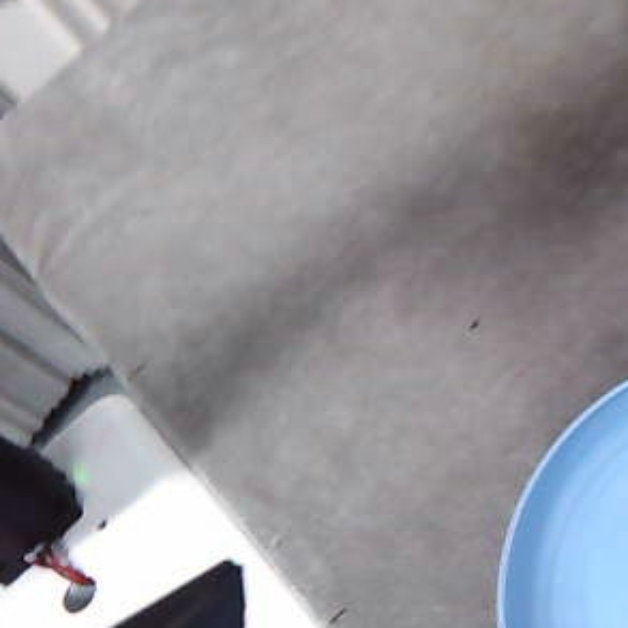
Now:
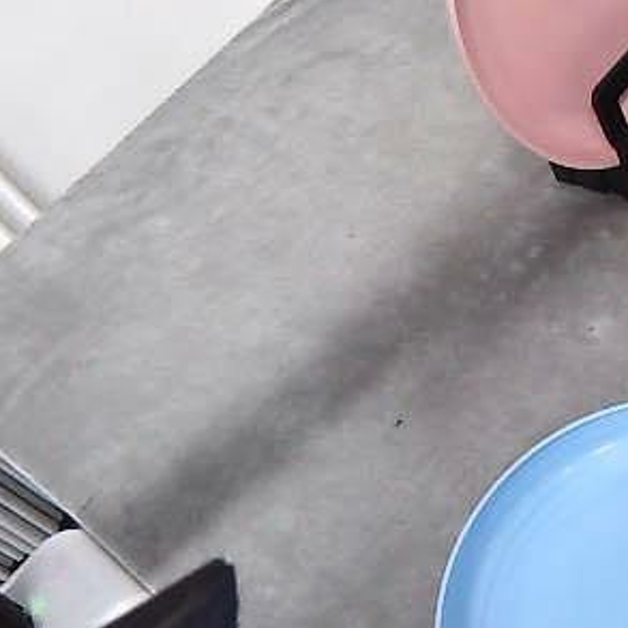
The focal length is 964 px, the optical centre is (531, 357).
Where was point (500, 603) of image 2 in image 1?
[573, 551]
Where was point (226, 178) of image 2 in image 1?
[302, 12]
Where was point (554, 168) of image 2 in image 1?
out of view
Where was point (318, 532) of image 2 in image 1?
[379, 436]
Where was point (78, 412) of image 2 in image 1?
[134, 265]
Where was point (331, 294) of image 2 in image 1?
[409, 164]
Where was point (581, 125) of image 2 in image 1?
out of view
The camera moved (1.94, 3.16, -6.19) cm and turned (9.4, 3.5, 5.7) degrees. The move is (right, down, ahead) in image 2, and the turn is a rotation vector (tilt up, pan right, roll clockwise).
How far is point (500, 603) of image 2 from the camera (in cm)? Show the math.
Match in image 1: (573, 551)
Lens distortion: small
Without the rotation = (573, 551) rotated by (-9.4, -3.5, -5.7) degrees = (543, 720)
Parallax in y = 720 − 603 = 117 px
Pixels from centre = 720 − 357 = 363 px
Depth = (focal length × move down − pixels from centre × move ahead) / parallax = (964 × 3.16 − 363 × (-6.19)) / 117 = (3046.24 − (-2246.97)) / 117 = 5293.21 / 117 = 45.2 cm
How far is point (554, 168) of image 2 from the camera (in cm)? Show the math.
Match in image 1: out of view, so can't triangulate
Depth ≈ 63.6 cm
